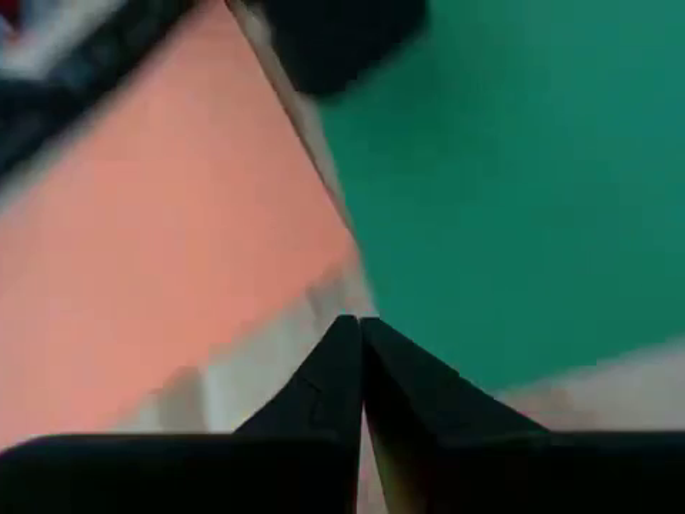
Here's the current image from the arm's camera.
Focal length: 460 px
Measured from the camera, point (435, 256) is 19 centimetres away.
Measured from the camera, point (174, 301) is 26 centimetres away.
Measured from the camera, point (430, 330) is 19 centimetres away.
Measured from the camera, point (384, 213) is 21 centimetres away.
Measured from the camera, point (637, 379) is 15 centimetres away.
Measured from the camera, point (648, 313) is 15 centimetres away.
